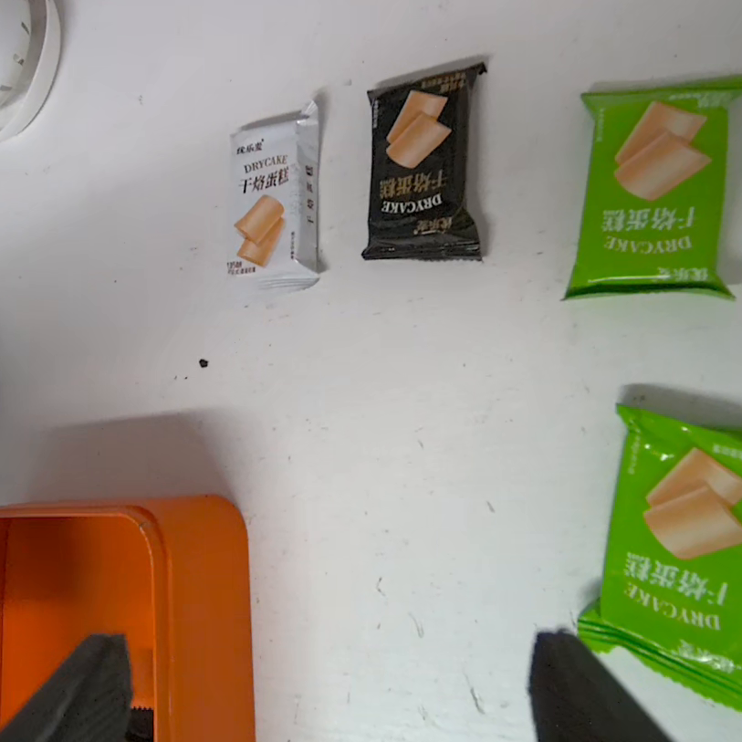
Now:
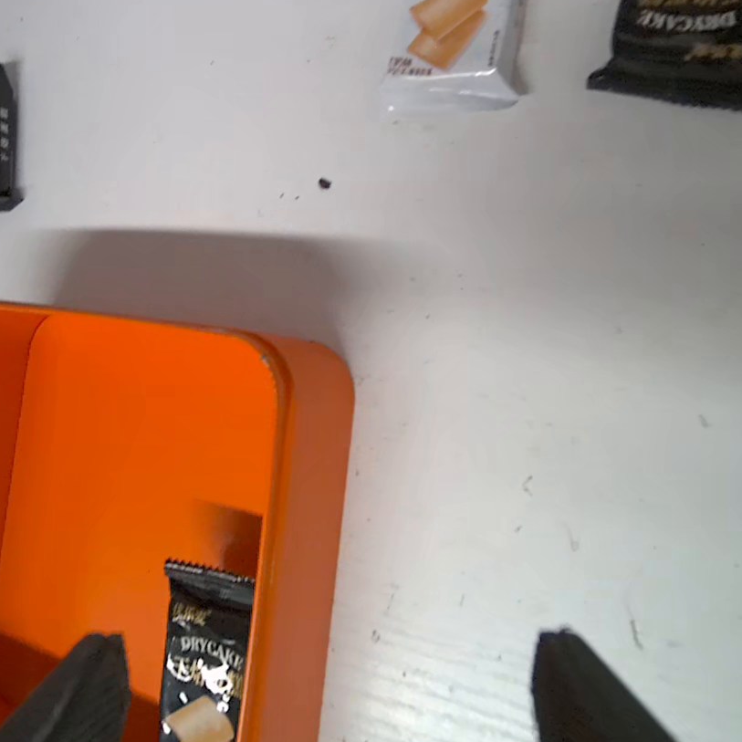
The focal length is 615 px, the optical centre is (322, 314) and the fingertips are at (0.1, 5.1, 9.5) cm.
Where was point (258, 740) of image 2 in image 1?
out of view
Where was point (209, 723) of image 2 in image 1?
out of view
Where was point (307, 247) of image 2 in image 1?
[198, 417]
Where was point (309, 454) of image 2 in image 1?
[195, 595]
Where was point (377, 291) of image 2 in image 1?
[251, 444]
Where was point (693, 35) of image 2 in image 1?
[417, 214]
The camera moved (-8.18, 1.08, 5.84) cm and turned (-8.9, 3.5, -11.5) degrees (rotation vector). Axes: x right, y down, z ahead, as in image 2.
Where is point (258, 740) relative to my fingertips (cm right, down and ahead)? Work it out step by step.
Match in image 1: out of view, so can't triangulate
Estimated depth ≈ 19.0 cm
Right of the camera ≈ -2.0 cm
Down from the camera ≈ 12.3 cm
Offset = (right, down, depth) - fingertips = (-2.0, 12.3, 19.0) - (0.1, 5.1, 9.5) = (-2.1, 7.2, 9.5) cm
Would closing now pinch that exact spot? no
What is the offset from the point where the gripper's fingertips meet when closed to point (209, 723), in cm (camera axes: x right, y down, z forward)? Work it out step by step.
Match in image 1: out of view, so can't triangulate
Estimated depth ≈ 22.3 cm
Right of the camera ≈ -4.1 cm
Down from the camera ≈ 13.9 cm
Offset = (right, down, depth) - fingertips = (-4.1, 13.9, 22.3) - (0.1, 5.1, 9.5) = (-4.2, 8.8, 12.8) cm
Would closing now pinch that exact spot? no
